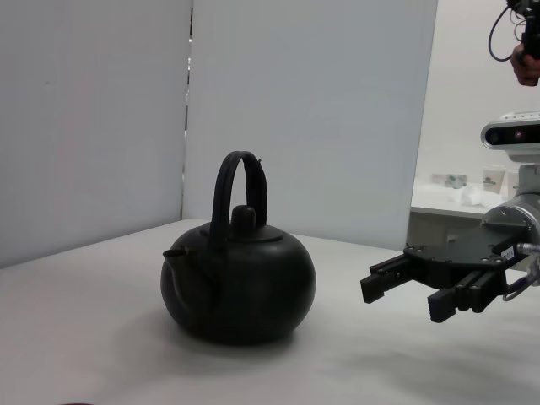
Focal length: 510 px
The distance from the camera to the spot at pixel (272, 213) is 885 mm.
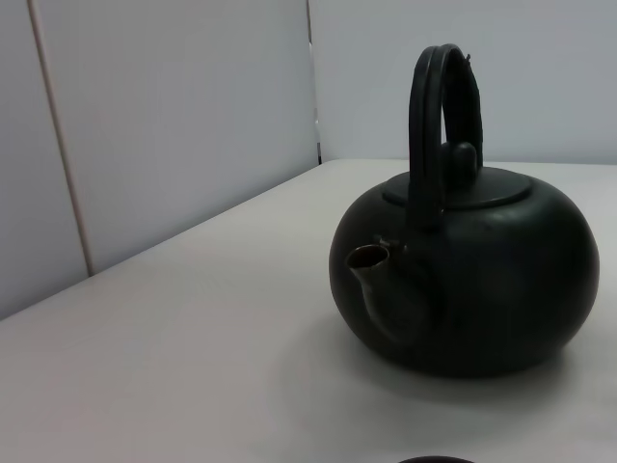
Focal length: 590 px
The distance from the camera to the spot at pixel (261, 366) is 319 mm.
